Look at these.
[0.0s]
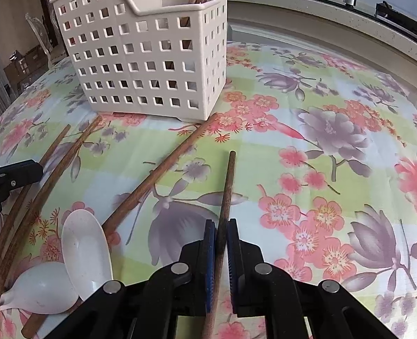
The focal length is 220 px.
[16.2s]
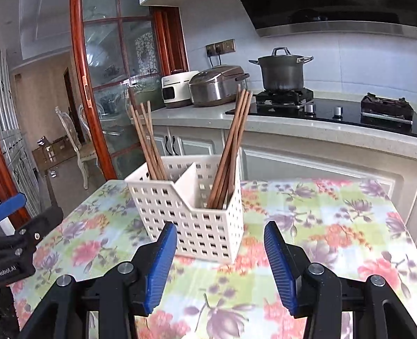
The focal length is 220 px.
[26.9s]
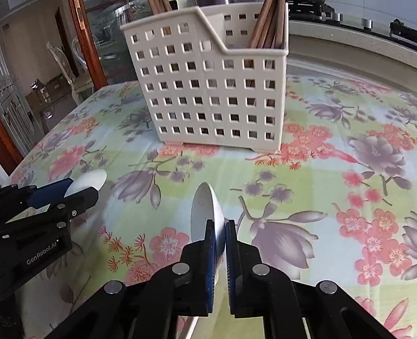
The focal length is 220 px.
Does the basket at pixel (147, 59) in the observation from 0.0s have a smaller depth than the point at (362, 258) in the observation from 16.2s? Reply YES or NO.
YES
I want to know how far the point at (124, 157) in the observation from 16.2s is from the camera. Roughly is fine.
~1.58m
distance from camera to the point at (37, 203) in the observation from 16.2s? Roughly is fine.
~2.00m
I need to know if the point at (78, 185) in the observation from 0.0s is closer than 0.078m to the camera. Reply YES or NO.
NO
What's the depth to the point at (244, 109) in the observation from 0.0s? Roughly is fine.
~0.21m
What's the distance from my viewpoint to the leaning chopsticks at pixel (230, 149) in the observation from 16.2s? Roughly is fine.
~0.30m
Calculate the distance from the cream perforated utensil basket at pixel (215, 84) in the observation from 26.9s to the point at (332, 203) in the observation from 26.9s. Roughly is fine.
~0.15m
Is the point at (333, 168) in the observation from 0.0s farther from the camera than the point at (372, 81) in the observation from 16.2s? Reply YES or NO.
NO
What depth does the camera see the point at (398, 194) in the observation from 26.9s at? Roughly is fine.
~0.15m
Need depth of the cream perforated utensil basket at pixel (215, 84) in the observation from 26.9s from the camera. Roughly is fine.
~0.18m
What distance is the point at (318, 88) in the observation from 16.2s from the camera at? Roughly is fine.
~1.02m
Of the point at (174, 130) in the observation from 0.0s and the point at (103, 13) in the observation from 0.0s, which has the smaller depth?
the point at (103, 13) in the observation from 0.0s
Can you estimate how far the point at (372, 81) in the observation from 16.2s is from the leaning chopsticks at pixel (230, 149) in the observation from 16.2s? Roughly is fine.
~1.01m
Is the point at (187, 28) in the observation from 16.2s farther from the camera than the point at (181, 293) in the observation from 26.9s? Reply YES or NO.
YES
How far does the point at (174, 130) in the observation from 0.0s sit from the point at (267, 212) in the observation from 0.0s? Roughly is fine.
~0.11m
